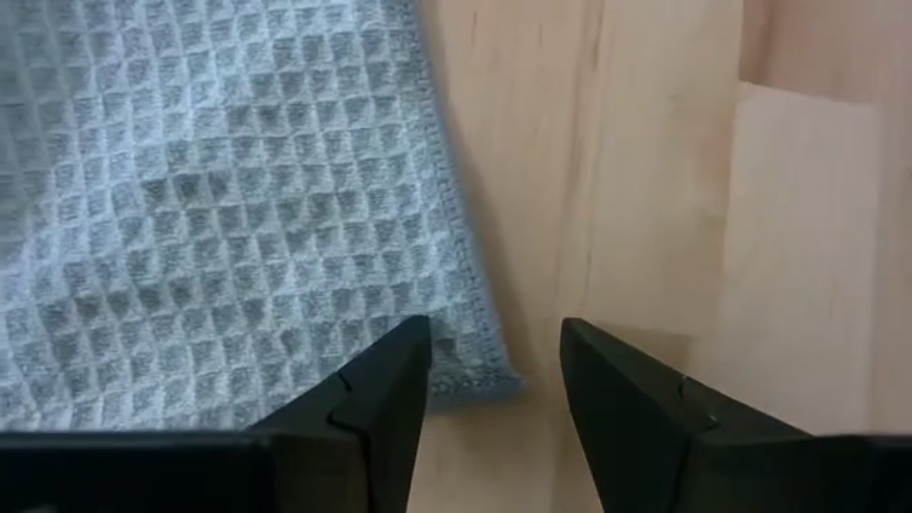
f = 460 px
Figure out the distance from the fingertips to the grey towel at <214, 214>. 2.8 in away.
